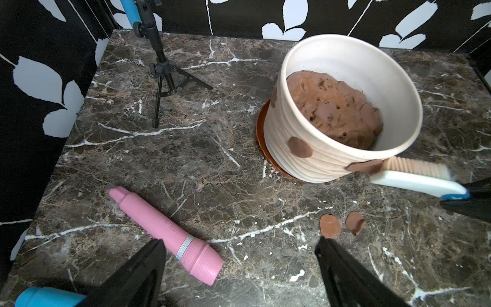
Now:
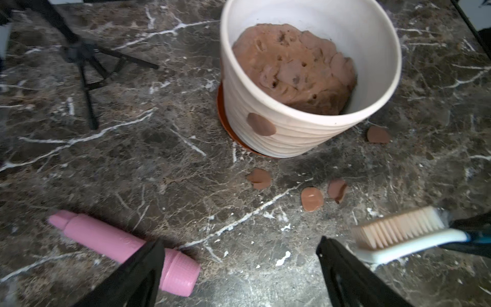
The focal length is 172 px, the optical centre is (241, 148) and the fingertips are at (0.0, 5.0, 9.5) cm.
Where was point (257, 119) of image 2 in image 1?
[298, 142]
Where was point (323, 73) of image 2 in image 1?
[353, 117]
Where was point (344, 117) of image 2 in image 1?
[372, 153]
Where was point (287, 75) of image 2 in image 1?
[323, 113]
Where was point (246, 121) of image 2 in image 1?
[286, 143]
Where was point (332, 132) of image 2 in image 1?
[360, 164]
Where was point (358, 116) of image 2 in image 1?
[384, 154]
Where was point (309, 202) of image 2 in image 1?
[327, 228]
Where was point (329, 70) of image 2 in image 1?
[359, 115]
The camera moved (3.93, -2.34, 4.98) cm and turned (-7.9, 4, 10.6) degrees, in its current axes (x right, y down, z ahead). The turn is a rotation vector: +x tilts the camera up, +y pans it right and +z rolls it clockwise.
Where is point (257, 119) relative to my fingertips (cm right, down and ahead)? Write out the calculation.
In image 1: (298, 142)
Lens distortion: small
Without the rotation = (298, 142) rotated by (7.9, -4, -10.6) degrees = (282, 109)
Shift in x = 282 - 257 = 25 px
Pixels from centre = 282 - 241 = 41 px
Depth = (focal length * move right - pixels from centre * move ahead) / shift = (172 * 3.93 - 41 * 4.98) / 25 = (675.96 - 204.18) / 25 = 471.78 / 25 = 18.9 cm
Right of the camera ~ 1.7 cm
Down from the camera ~ -3.0 cm
From the fingertips = (right, down, depth) - fingertips = (1.7, -3.0, 18.9) - (0.0, 5.0, 9.5) = (1.7, -8.0, 9.4) cm
Would closing now pinch that exact spot? no
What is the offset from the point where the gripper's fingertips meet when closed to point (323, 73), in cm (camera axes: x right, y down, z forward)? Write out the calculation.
In image 1: (353, 117)
Lens distortion: small
Without the rotation = (353, 117) rotated by (7.9, -4, -10.6) degrees = (331, 74)
Shift in x = 331 - 323 = 8 px, too small to triangulate
Estimated depth ~ 24.8 cm
Right of the camera ~ 11.8 cm
Down from the camera ~ -10.1 cm
From the fingertips = (right, down, depth) - fingertips = (11.8, -10.1, 24.8) - (0.0, 5.0, 9.5) = (11.8, -15.1, 15.3) cm
Would closing now pinch that exact spot? no
